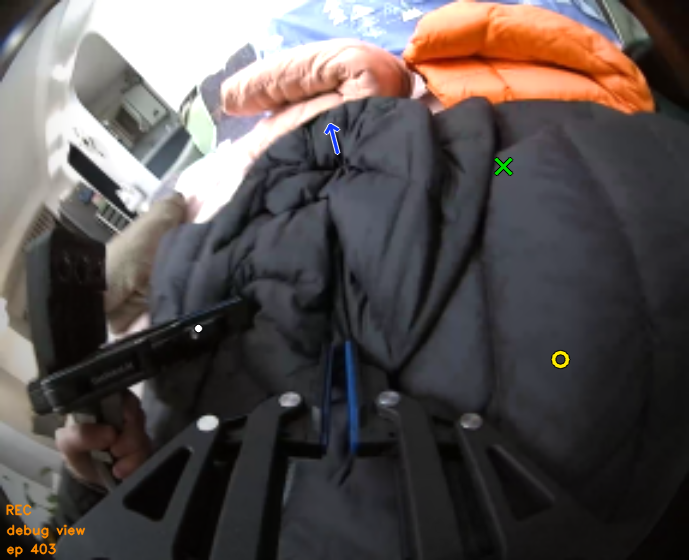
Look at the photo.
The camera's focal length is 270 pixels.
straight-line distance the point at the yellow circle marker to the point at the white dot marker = 16.5 centimeters
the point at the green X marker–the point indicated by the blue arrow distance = 13.2 centimeters
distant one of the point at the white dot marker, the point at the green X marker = the point at the white dot marker
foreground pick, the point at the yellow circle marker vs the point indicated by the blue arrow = the point at the yellow circle marker
